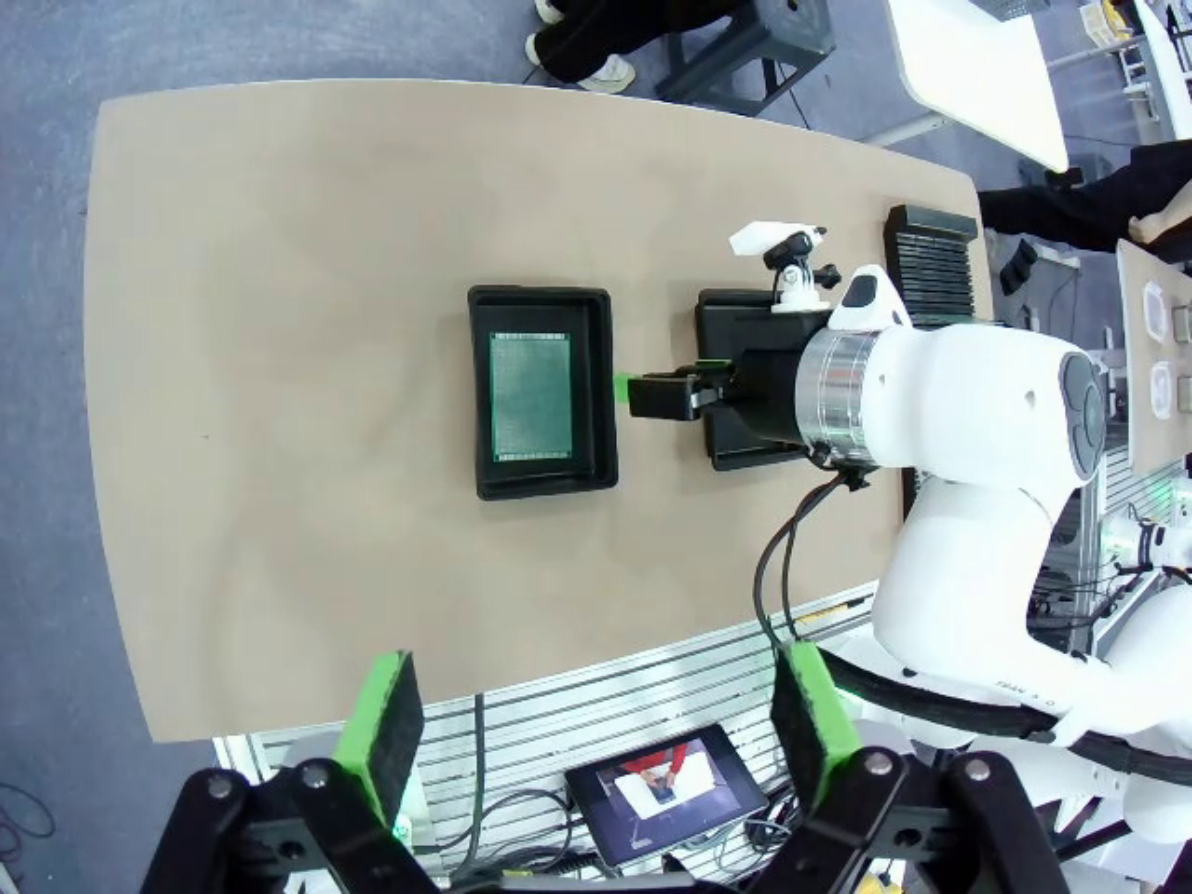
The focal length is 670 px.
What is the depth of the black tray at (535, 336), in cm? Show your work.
True size ≈ 19.1 cm
Edge pixels: (540, 287), (547, 493)
Size in pixels = √((547 − 540)² + (493 − 287)²) = 206 px
Depth = focal length × true size / size in pixels = 670 × 19.1 / 206 = 62.1 cm
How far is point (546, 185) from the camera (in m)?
0.622
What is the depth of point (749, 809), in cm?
80.5
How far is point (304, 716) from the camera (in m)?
0.553
